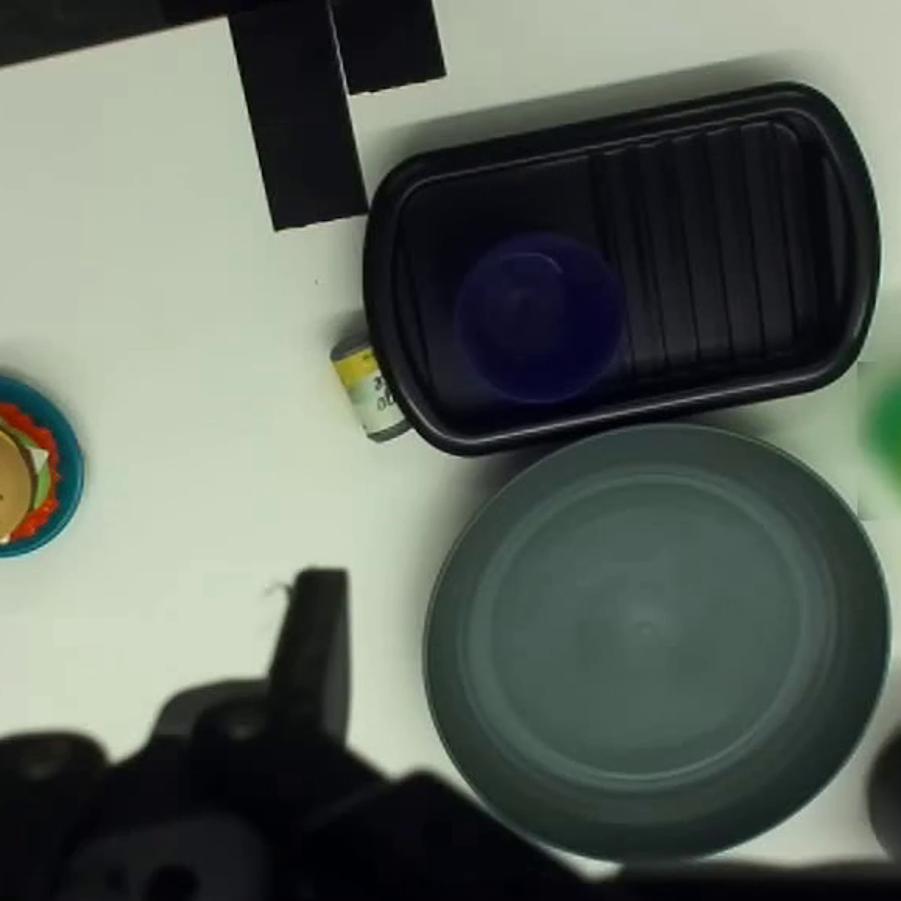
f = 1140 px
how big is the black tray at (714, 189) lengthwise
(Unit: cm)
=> 26.1 cm
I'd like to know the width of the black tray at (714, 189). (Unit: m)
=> 0.152 m
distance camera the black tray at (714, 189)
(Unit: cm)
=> 58.3 cm
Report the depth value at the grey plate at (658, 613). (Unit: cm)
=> 64.1 cm
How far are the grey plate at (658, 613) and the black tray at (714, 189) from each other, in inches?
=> 9.1 in
